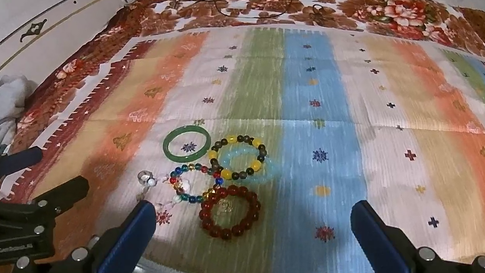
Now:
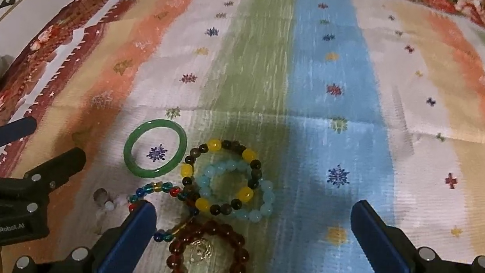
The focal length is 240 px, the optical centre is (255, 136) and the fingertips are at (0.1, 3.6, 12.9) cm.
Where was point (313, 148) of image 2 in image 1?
[300, 139]
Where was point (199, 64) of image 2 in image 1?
[215, 91]
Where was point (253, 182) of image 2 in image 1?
[261, 158]
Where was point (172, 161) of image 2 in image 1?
[201, 151]
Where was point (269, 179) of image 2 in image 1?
[271, 157]
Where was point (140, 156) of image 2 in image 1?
[175, 149]
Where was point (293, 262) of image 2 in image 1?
[292, 208]
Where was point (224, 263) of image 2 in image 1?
[242, 213]
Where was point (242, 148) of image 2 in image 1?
[252, 139]
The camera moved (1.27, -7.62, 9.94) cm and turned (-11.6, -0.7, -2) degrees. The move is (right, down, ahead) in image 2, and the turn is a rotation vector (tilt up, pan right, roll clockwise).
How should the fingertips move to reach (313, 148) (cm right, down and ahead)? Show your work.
Same point in image 1: (300, 139)
Lens distortion: small
With the camera's turn undone = (300, 139) rotated by (11.6, 0.7, 2) degrees = (305, 91)
Shift in y = 91 - 148 = -57 px
Pixels from centre = 91 - 136 = -45 px
Depth = (focal length * move down - pixels from centre * move ahead) / shift = (240 * (-7.62) - (-45) * 9.94) / (-57) = (-1828.8 - (-447.3)) / (-57) = -1381.5 / (-57) = 24.2 cm
Right of the camera = (x - centre x) * depth / focal length = (313 - 255) * 24.2 / 240 = 5.8 cm
Down from the camera = (y - centre y) * depth / focal length = (148 - 136) * 24.2 / 240 = 1.2 cm
From the fingertips = (right, down, depth) - fingertips = (5.8, 1.2, 24.2) - (0.1, 3.6, 12.9) = (5.7, -2.4, 11.3) cm
Between the fingers? no
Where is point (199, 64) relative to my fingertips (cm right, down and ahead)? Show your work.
Same point in image 1: (215, 91)
Lens distortion: small
With the camera's turn undone = (215, 91) rotated by (11.6, 0.7, 2) degrees = (218, 37)
Shift in y = 37 - 64 = -27 px
Pixels from centre = 37 - 136 = -99 px
Depth = (focal length * move down - pixels from centre * move ahead) / shift = (240 * (-7.62) - (-99) * 9.94) / (-27) = (-1828.8 - (-984.06)) / (-27) = -844.74 / (-27) = 31.3 cm
Right of the camera: about -7.6 cm
Down from the camera: about -9.9 cm
From the fingertips = (right, down, depth) - fingertips = (-7.6, -9.9, 31.3) - (0.1, 3.6, 12.9) = (-7.7, -13.5, 18.4) cm
Between the fingers? no
